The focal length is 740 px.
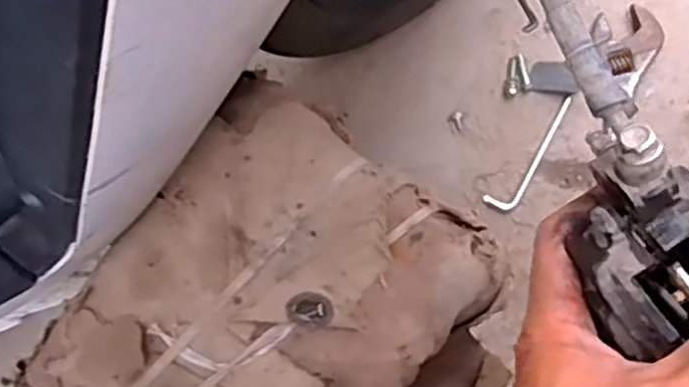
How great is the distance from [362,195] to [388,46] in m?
0.320

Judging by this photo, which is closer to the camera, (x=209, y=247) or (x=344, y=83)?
(x=209, y=247)

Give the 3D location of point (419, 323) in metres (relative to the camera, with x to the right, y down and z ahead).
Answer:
(0.047, 0.081, 0.456)

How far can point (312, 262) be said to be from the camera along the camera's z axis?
1.494 ft

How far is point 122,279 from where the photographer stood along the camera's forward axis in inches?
18.36

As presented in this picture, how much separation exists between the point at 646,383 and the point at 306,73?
559 millimetres

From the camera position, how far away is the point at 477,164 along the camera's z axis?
0.734m

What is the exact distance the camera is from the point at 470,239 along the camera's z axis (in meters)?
0.471

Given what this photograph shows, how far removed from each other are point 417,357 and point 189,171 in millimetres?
187

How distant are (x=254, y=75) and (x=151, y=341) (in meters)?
0.198

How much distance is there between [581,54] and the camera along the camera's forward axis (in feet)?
0.891

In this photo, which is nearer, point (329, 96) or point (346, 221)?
point (346, 221)

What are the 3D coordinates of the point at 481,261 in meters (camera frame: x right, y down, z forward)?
(0.088, 0.043, 0.469)

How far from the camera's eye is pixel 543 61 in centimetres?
75.5

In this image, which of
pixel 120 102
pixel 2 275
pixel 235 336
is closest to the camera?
pixel 120 102

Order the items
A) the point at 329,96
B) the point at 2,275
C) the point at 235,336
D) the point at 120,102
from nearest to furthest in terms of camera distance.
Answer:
the point at 120,102 → the point at 2,275 → the point at 235,336 → the point at 329,96

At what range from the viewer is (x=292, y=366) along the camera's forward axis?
1.473 ft

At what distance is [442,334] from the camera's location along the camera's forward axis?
467 millimetres

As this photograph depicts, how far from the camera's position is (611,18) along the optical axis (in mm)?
738

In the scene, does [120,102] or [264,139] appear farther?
[264,139]

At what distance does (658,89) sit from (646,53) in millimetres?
38

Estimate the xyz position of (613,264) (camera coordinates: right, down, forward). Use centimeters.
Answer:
(10.0, 2.6, 27.1)

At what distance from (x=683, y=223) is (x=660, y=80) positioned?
52.5cm
